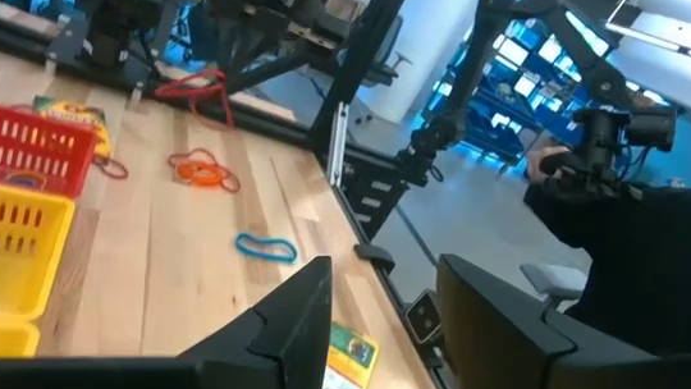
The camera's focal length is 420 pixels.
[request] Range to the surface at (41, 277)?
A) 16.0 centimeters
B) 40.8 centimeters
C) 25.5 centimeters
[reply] C
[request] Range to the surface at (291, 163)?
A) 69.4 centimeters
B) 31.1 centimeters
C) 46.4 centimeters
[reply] A
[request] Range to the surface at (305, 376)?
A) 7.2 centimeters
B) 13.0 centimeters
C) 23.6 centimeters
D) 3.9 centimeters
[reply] A
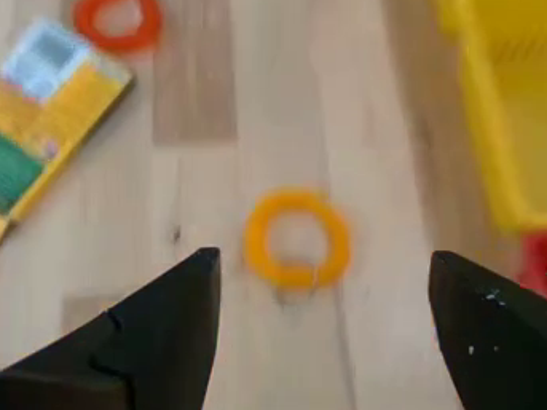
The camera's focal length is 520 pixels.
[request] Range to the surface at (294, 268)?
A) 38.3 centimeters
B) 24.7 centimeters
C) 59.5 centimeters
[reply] B
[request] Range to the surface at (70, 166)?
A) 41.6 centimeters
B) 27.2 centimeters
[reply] B
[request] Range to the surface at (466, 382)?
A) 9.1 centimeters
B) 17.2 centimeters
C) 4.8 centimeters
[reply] A
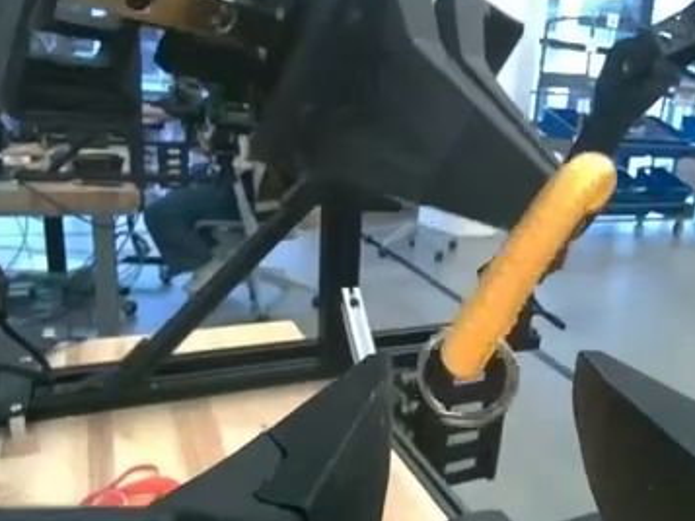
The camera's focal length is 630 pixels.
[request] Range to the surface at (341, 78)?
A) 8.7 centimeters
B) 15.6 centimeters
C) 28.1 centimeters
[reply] B
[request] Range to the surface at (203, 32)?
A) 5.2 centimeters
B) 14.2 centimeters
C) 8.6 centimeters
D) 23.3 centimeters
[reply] B
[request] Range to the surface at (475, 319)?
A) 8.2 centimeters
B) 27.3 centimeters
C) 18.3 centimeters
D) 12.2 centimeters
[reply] D
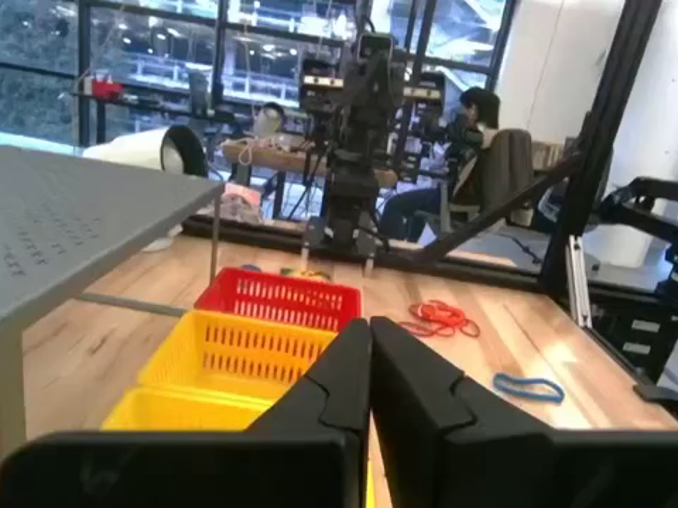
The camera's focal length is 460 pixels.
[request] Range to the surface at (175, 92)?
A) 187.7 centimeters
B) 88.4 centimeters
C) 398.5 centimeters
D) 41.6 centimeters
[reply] C
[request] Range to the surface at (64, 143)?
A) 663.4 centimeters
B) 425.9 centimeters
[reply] B
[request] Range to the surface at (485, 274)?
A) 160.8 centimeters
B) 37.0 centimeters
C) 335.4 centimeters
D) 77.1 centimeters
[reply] D
